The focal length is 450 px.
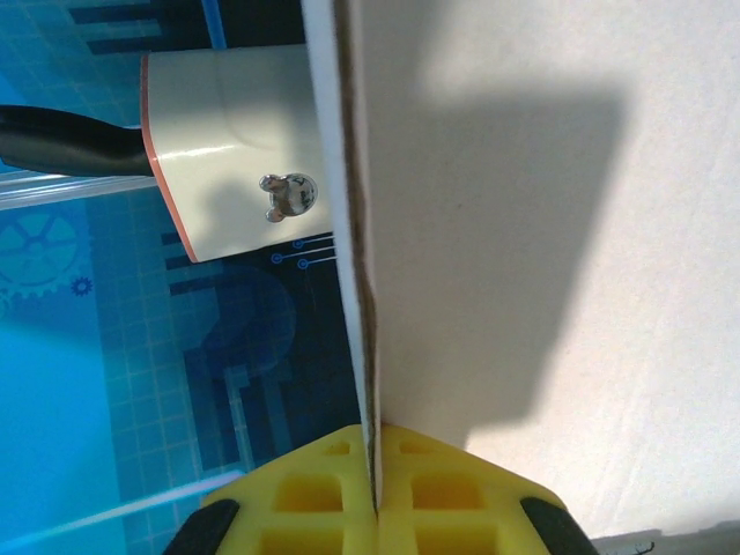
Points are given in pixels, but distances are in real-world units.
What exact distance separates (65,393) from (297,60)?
579 mm

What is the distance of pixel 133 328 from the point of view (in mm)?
672

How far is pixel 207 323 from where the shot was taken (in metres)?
0.69

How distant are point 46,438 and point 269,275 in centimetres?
37.8

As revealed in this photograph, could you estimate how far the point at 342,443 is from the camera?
8.2 centimetres

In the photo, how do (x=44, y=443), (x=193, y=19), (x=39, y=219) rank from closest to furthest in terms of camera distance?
1. (x=193, y=19)
2. (x=44, y=443)
3. (x=39, y=219)

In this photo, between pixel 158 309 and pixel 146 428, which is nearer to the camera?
pixel 146 428

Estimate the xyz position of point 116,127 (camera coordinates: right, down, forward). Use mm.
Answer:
(-199, -120, 349)

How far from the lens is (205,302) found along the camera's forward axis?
0.70 meters

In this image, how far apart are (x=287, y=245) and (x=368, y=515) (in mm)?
706

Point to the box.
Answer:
[532, 231]

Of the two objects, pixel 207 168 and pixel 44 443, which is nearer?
pixel 207 168

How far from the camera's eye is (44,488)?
59.6 cm

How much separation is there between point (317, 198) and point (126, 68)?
408 mm

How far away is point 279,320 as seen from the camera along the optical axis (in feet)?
2.32

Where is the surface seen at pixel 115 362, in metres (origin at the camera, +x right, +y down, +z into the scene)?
(-0.374, 0.117, 0.655)

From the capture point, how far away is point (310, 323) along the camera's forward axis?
71.5cm

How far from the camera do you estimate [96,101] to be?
60.4 centimetres
